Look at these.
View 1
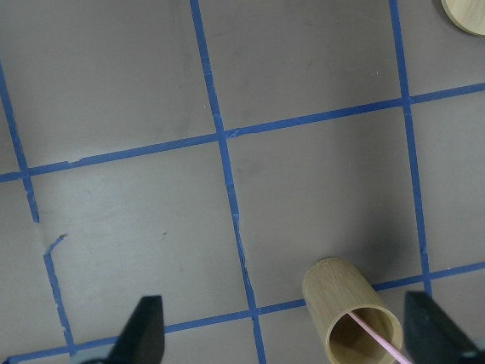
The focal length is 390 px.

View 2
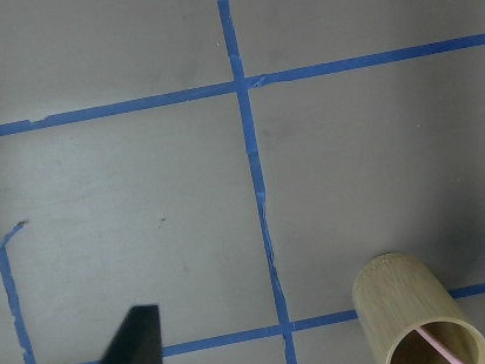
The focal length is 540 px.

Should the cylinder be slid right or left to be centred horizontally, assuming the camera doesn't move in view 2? left
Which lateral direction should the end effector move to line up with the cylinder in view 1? right
